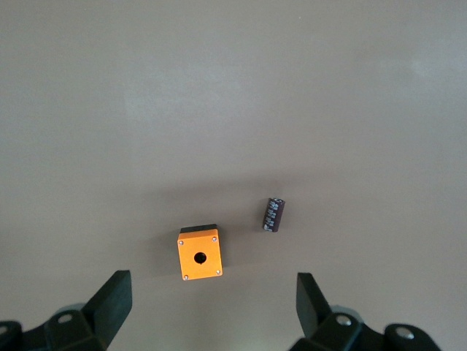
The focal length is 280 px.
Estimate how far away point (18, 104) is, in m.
0.49
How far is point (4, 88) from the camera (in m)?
0.48
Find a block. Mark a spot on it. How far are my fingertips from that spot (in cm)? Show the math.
Where the fingertips would meet: at (216, 279), depth ≈ 16.4 cm
Block: at (198, 245), depth ≈ 49.5 cm
Forward = object depth - fingertip depth = 49.5 - 16.4 = 33.1 cm
Right of the fingertips ≈ -5.3 cm
Down from the fingertips ≈ 6.1 cm
Total distance = √(forward² + right² + down²) = √(33.1² + (-5.3)² + 6.1²) = 34.1 cm
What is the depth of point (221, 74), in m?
0.51
